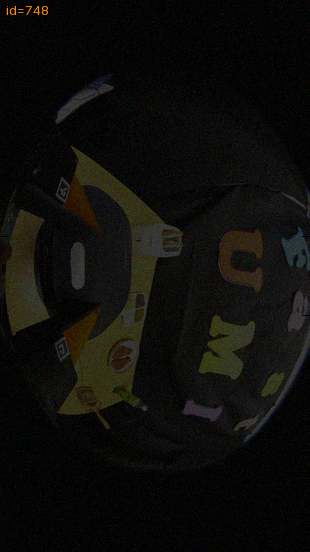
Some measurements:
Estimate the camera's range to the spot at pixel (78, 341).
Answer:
94 millimeters
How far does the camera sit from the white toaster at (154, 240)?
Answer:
431 millimeters
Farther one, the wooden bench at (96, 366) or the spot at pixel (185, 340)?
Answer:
the spot at pixel (185, 340)
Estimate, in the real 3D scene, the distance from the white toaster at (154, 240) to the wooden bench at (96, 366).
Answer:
561 millimeters
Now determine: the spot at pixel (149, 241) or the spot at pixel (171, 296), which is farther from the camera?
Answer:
the spot at pixel (171, 296)
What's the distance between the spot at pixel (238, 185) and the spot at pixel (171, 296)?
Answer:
786 millimeters
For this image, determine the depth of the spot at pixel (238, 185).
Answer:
507 millimeters
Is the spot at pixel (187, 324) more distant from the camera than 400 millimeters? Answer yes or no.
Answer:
yes
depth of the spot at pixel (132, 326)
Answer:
599 millimeters
